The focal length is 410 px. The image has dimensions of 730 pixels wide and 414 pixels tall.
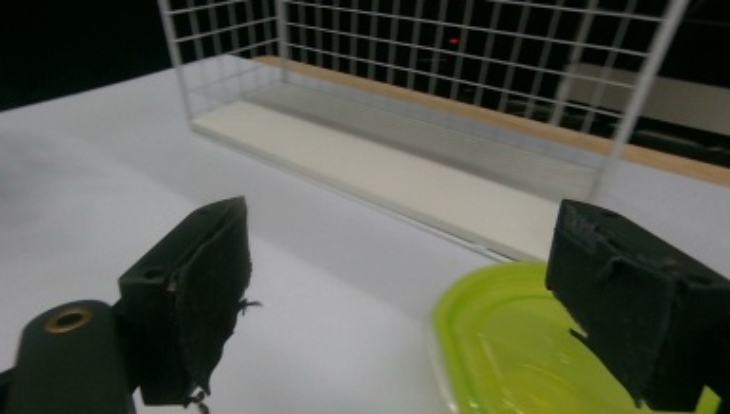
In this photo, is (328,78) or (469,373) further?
(328,78)

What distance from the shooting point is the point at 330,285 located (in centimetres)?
27.4

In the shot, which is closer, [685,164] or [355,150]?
[355,150]

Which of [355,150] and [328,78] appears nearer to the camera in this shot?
[355,150]

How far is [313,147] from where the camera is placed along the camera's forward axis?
40.5 cm

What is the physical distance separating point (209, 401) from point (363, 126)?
12.40 inches

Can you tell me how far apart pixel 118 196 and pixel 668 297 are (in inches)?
15.14

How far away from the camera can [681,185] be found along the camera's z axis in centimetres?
39.6

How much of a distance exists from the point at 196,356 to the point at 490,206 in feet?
0.959

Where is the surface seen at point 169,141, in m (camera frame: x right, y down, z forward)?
(-0.209, -0.070, 0.435)

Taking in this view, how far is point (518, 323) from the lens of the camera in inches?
7.22

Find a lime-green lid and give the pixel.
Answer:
(545, 367)

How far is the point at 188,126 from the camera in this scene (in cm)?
46.8

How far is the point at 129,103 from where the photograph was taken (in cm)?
51.7

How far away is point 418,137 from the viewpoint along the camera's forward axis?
16.87 inches

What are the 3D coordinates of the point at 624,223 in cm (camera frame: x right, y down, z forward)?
(5.3, 0.3, 8.5)

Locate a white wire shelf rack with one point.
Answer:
(448, 82)

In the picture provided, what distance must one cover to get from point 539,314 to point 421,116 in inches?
12.62

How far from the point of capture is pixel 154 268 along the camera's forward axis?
0.065 meters
